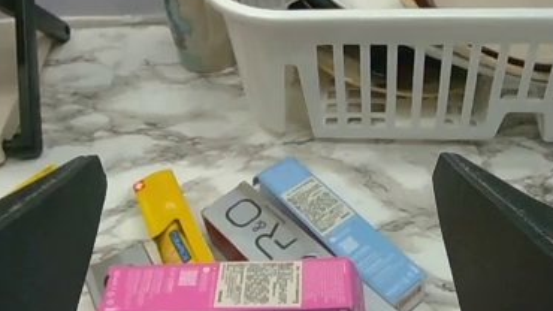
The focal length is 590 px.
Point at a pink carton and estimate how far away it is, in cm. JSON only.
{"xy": [296, 298], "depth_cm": 36.1}
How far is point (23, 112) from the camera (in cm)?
57.7
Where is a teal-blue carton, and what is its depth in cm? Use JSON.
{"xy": [290, 184], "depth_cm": 48.9}
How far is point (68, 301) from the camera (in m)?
0.126
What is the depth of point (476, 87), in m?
0.503
